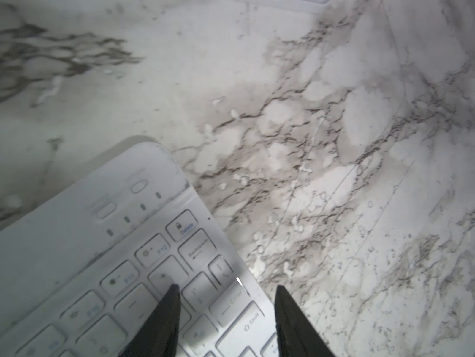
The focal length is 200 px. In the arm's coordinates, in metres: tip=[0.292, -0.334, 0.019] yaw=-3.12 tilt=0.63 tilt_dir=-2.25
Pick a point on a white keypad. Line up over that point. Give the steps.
White keypad: at (124, 275)
Going straight down, the gripper lands at: (223, 293)
Gap right in the picture ≈ -0.043 m
Gap up in the picture ≈ 0.015 m
Picture right, in the arm's axes = (cos(yaw), sin(yaw)) = (cos(-3.12), sin(-3.12)) = (-1.000, -0.022)
Picture up, in the arm's axes = (-sin(yaw), cos(yaw)) = (0.022, -1.000)
Move = gap right · picture right + gap up · picture up = -0.043 · (-1.000, -0.022) + 0.015 · (0.022, -1.000) = (0.043, -0.014) m
Target = tip + move = (0.292, -0.334) + (0.043, -0.014) = (0.335, -0.348) m
Distance to move = √(0.043² + (-0.014)²) = 0.045 m
Lined up before moving (within 0.02 m)? 0.045 ≥ 0.02, so no
